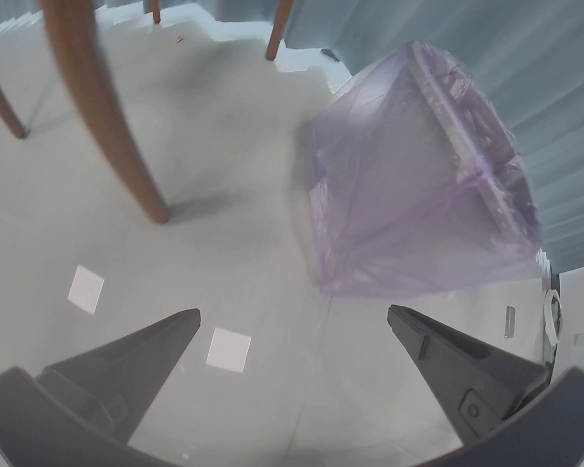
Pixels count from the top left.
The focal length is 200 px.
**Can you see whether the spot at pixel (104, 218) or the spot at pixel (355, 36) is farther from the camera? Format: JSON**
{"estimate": "spot at pixel (355, 36)"}

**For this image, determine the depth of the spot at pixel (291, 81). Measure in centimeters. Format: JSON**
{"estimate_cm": 37.6}

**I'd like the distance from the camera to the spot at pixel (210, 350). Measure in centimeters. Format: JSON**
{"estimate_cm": 24.0}

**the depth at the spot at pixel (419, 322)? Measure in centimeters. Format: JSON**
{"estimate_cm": 7.7}

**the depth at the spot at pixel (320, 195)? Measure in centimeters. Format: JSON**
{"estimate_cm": 33.5}

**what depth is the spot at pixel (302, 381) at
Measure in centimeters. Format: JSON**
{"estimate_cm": 26.8}

